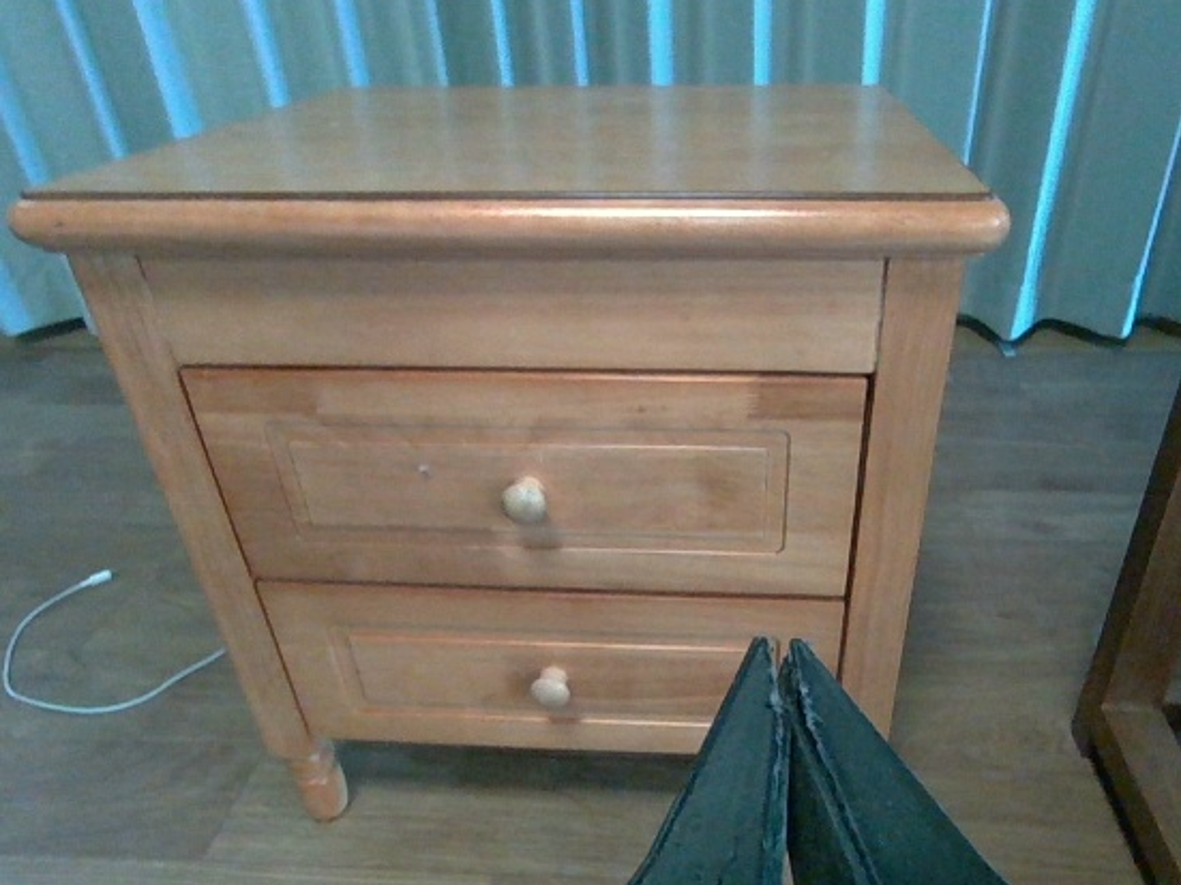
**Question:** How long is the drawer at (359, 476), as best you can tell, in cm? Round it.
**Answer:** ~37 cm.

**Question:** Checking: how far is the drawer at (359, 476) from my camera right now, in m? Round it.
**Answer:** ~0.49 m.

